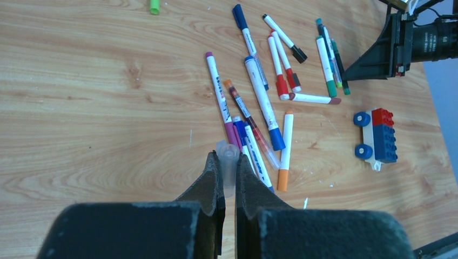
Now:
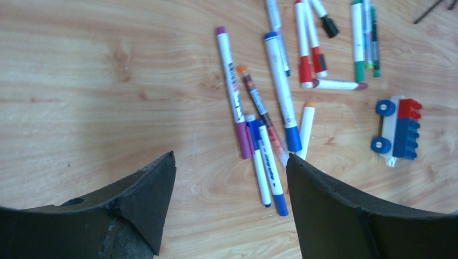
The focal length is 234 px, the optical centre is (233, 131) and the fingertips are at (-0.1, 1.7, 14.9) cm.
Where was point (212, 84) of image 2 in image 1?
[204, 93]
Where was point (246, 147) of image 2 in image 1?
[234, 142]
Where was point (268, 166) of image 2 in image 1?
[256, 161]
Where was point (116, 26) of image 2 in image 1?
[131, 51]
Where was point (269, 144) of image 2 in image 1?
[255, 143]
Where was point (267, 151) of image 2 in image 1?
[253, 148]
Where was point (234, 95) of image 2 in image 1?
[221, 101]
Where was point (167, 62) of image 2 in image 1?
[168, 76]
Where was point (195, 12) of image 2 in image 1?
[189, 43]
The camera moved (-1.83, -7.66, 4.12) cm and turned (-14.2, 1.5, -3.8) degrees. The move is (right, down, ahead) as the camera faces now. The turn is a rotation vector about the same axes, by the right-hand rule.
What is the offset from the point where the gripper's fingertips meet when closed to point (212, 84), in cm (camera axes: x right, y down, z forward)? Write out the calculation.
In image 1: (204, 93)
Lens distortion: small
Corrected for the turn = (204, 93) rotated by (14.2, -1.5, 3.8) degrees = (200, 27)
Parallax in y = 27 - 84 = -57 px
Pixels from centre = 27 - 131 = -104 px
Depth = (focal length * move down - pixels from centre * move ahead) / parallax = (234 * (-7.66) - (-104) * 4.12) / (-57) = (-1792.44 - (-428.48)) / (-57) = -1363.96 / (-57) = 23.9 cm
Right of the camera = (x - centre x) * depth / focal length = (212 - 233) * 23.9 / 234 = -2.1 cm
Down from the camera = (y - centre y) * depth / focal length = (84 - 131) * 23.9 / 234 = -4.8 cm
Offset = (right, down, depth) - fingertips = (-2.1, -4.8, 23.9) - (-0.1, 1.7, 14.9) = (-2.0, -6.5, 9.0) cm
If I closed now, would that point be between the fingertips? no
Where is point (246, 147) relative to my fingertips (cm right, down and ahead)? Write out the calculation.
In image 1: (234, 142)
Lens distortion: small
Corrected for the turn = (234, 142) rotated by (14.2, -1.5, 3.8) degrees = (229, 83)
Parallax in y = 83 - 147 = -64 px
Pixels from centre = 83 - 131 = -48 px
Depth = (focal length * move down - pixels from centre * move ahead) / parallax = (234 * (-7.66) - (-48) * 4.12) / (-64) = (-1792.44 - (-197.76)) / (-64) = -1594.68 / (-64) = 24.9 cm
Right of the camera = (x - centre x) * depth / focal length = (246 - 233) * 24.9 / 234 = 1.4 cm
Down from the camera = (y - centre y) * depth / focal length = (147 - 131) * 24.9 / 234 = 1.7 cm
Offset = (right, down, depth) - fingertips = (1.4, 1.7, 24.9) - (-0.1, 1.7, 14.9) = (1.5, 0.0, 10.0) cm
If I closed now, would that point be between the fingertips? no
